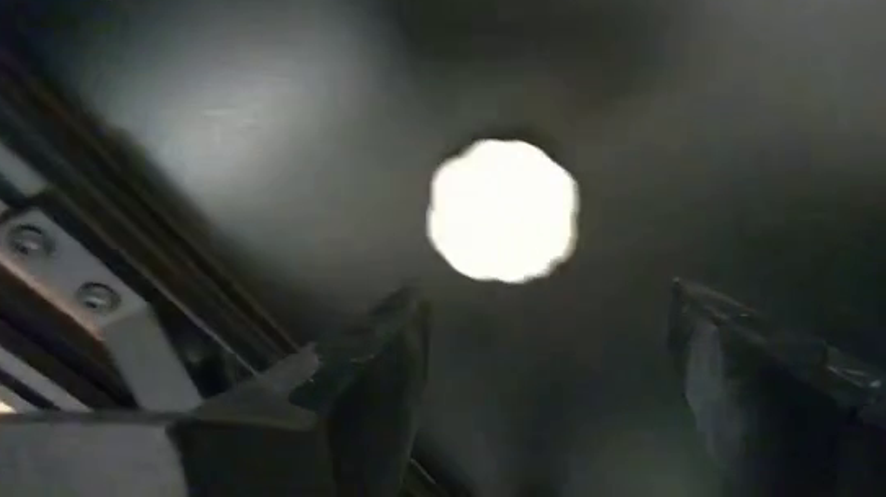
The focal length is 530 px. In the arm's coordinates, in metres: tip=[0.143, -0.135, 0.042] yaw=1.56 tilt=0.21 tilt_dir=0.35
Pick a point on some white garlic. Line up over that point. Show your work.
White garlic: pixel (501, 212)
Going straight down, the gripper lands at: (527, 198)
Error right in the image ≈ -0.008 m
Error up in the image ≈ -0.003 m
Image right, in the arm's axes = (cos(yaw), sin(yaw)) = (cos(1.56), sin(1.56)) = (0.011, 1.000)
Image up, in the arm's axes = (-sin(yaw), cos(yaw)) = (-1.000, 0.011)
Move = error right × image right + error up × image up = -0.008 × (0.011, 1.000) + (-0.003) × (-1.000, 0.011) = (0.003, -0.008) m
Target = tip + move = (0.143, -0.135) + (0.003, -0.008) = (0.146, -0.143) m
Length of the move = √(0.003² + (-0.008)²) = 0.009 m
Lined up to begin with (within 0.02 m)? 0.009 < 0.02, so yes
